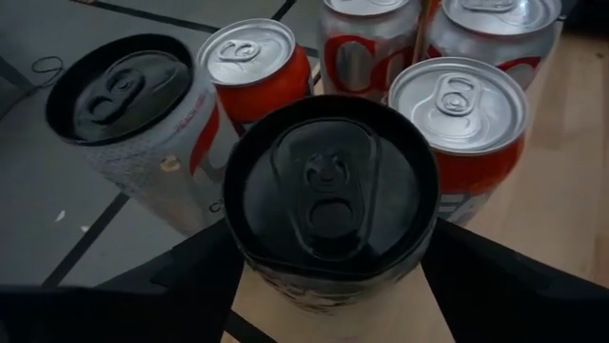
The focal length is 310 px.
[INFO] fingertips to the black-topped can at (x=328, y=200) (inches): 1.2
